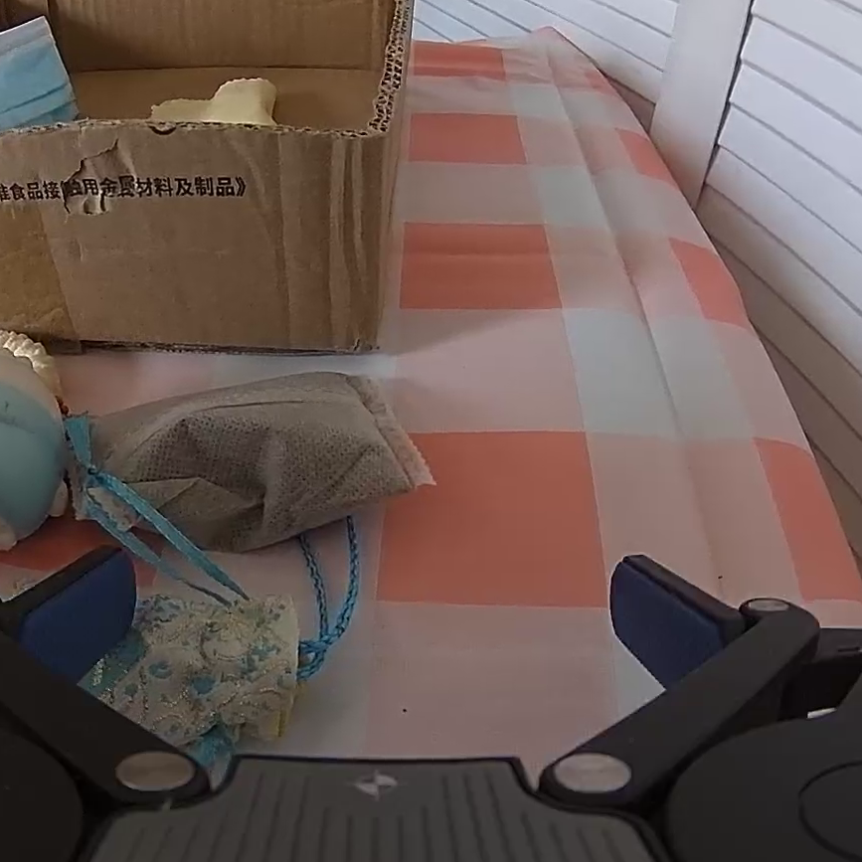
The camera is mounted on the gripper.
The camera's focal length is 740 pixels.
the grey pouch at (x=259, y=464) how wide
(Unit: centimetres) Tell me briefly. roughly 4.0 centimetres
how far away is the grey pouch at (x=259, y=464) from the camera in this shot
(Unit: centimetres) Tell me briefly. Close to 17.0 centimetres.
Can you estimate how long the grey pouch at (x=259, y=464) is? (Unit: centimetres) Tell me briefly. Probably 6.6 centimetres.
